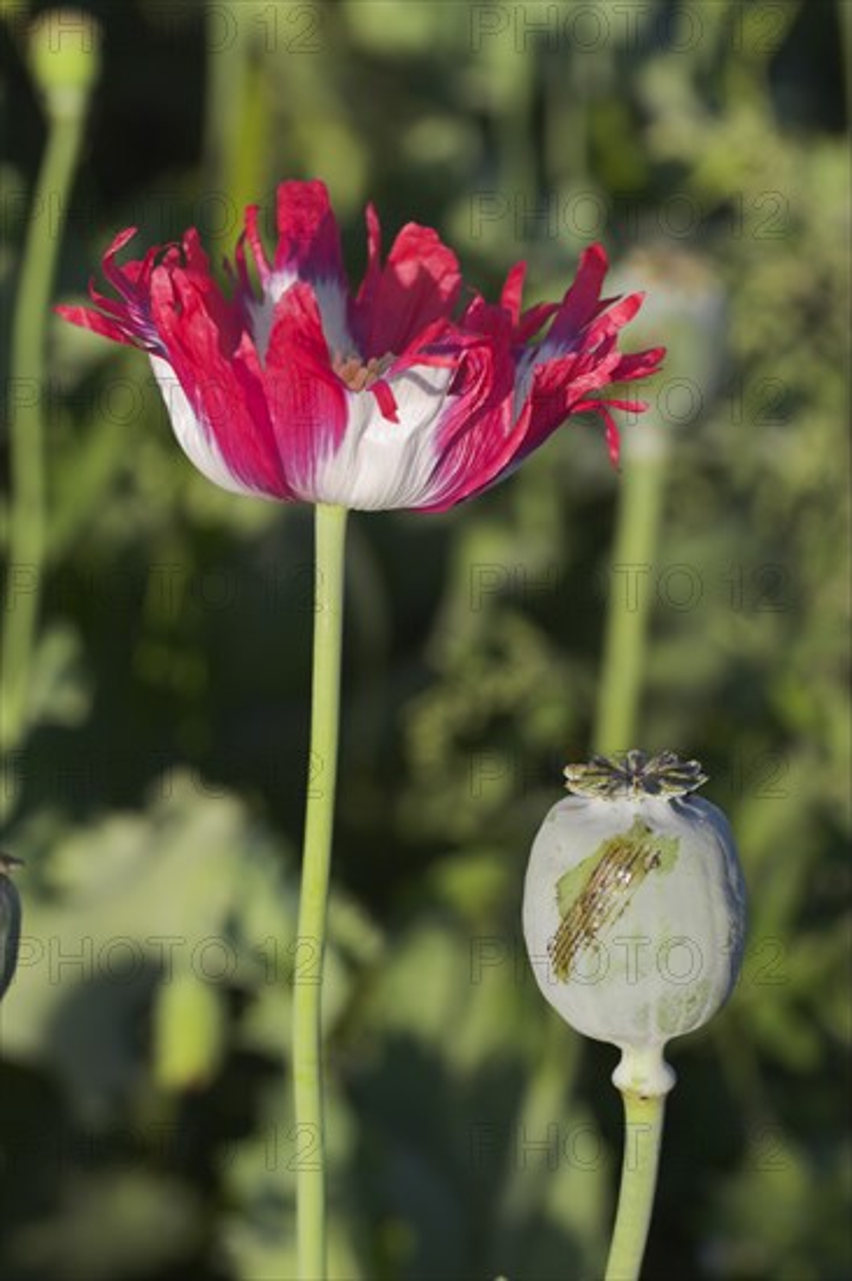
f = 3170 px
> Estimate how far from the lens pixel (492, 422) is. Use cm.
It's 51.6 cm away.
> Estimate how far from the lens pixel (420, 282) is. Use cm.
It's 58.1 cm away.
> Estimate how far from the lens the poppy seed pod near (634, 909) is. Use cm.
It's 49.2 cm away.
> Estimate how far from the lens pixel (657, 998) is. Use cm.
It's 50.0 cm away.
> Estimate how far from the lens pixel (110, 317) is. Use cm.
It's 54.1 cm away.
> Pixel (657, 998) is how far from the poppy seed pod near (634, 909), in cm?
I'd say 1.7 cm.
